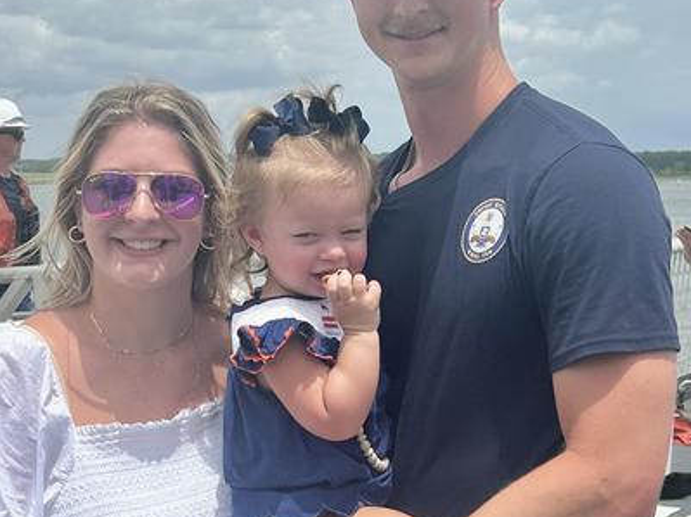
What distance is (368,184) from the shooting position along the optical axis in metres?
1.78

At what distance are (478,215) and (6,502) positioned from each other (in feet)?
2.32

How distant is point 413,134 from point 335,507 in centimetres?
54

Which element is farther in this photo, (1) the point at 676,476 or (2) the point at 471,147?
(1) the point at 676,476

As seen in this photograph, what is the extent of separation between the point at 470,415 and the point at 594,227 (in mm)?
308

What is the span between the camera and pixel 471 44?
1.71 m

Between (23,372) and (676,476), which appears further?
(676,476)

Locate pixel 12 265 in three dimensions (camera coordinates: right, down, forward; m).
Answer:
(-1.75, 0.04, 6.69)

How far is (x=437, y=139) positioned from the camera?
176 cm

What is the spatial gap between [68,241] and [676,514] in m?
4.94

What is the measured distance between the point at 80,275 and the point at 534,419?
701mm

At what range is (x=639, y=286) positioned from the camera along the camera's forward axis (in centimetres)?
150

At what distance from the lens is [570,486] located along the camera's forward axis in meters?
1.51

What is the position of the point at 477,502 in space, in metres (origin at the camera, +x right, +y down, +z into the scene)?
(0.17, 0.32, 1.66)

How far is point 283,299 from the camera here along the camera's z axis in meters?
1.73

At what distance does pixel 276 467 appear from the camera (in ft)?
5.47

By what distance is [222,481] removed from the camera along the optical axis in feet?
5.74

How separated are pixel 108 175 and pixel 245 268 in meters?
0.27

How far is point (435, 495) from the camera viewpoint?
168cm

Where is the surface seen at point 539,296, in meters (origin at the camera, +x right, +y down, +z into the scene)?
(0.24, 0.05, 1.56)

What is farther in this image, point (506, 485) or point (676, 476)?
point (676, 476)
